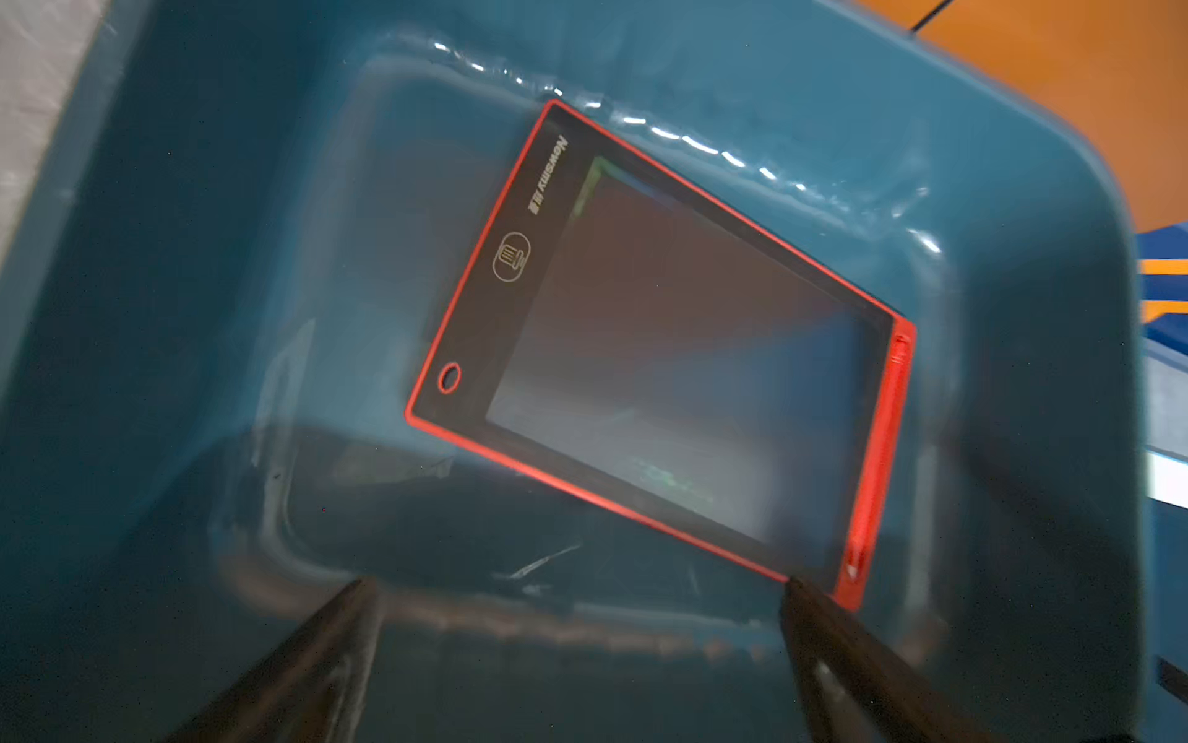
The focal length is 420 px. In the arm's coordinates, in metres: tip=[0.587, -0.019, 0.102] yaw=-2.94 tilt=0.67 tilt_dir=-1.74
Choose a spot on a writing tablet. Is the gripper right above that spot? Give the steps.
Writing tablet: pixel (674, 348)
Going straight down, the gripper lands at: (531, 529)
Gap right in the picture ≈ 0.064 m
Gap up in the picture ≈ 0.071 m
Picture right, in the arm's axes = (cos(yaw), sin(yaw)) = (cos(-2.94), sin(-2.94)) = (-0.980, -0.200)
Picture up, in the arm's axes = (-sin(yaw), cos(yaw)) = (0.200, -0.980)
Move = gap right · picture right + gap up · picture up = 0.064 · (-0.980, -0.200) + 0.071 · (0.200, -0.980) = (-0.049, -0.082) m
Target = tip + move = (0.587, -0.019) + (-0.049, -0.082) = (0.538, -0.101) m
Length of the move = √((-0.049)² + (-0.082)²) = 0.096 m
Lined up (within 0.02 m)? 0.096 ≥ 0.02, so no
